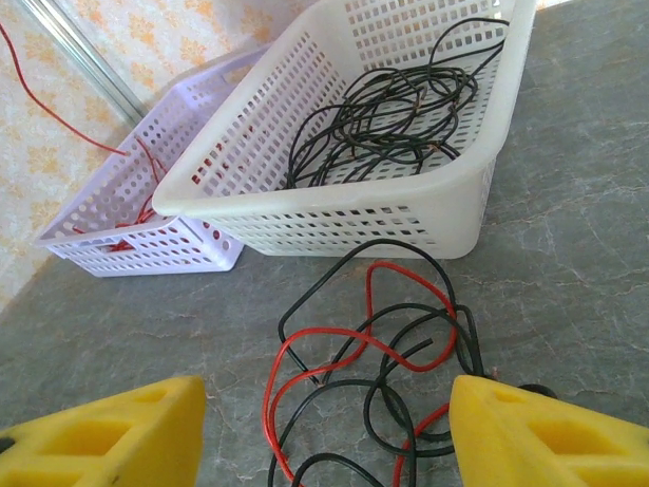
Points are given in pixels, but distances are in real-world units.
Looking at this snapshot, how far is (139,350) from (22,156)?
0.495 metres

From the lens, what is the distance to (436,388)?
0.232 meters

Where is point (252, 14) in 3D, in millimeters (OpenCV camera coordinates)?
(-102, -327, 583)

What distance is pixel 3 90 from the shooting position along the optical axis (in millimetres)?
650

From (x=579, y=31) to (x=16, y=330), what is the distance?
72.8 cm

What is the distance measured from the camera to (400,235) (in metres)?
0.256

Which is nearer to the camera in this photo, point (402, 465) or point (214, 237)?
point (402, 465)

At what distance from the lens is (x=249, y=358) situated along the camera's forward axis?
12.29 inches

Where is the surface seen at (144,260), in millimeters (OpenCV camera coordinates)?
(-185, 17, 423)

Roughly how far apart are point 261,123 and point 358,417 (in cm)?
28.6

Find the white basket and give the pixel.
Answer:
(333, 217)

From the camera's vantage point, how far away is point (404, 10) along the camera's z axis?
0.443 m

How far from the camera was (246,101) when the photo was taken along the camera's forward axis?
39.5cm

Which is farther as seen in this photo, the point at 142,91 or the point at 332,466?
the point at 142,91

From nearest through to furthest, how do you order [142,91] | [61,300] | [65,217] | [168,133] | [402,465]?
[402,465]
[65,217]
[61,300]
[168,133]
[142,91]

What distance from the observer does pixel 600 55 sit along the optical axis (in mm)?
349

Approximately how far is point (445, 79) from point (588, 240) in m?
0.248

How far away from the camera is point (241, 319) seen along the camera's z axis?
344 millimetres
